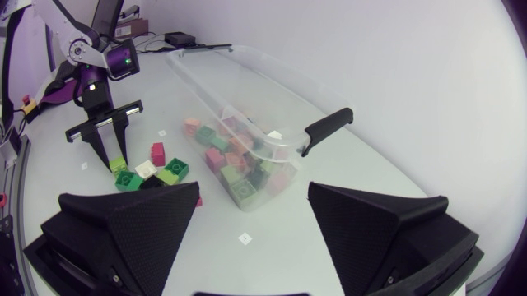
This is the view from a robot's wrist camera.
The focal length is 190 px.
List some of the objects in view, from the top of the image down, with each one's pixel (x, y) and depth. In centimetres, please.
- brown cardboard box: [133, 28]; 152.8 cm
- clear plastic bin: [258, 117]; 41.0 cm
- pink toy block: [230, 122]; 16.8 cm
- pink toy block: [191, 125]; 31.3 cm
- green toy block: [203, 136]; 28.7 cm
- green toy block: [222, 145]; 24.6 cm
- pink toy block: [158, 159]; 30.1 cm
- pink toy block: [233, 159]; 23.7 cm
- pink toy block: [215, 160]; 29.3 cm
- green toy block: [118, 164]; 25.5 cm
- green toy block: [267, 166]; 19.0 cm
- green toy block: [177, 167]; 30.2 cm
- green toy block: [230, 175]; 26.3 cm
- green toy block: [166, 176]; 26.7 cm
- green toy block: [258, 178]; 20.8 cm
- green toy block: [125, 181]; 25.6 cm
- green toy block: [245, 189]; 24.0 cm

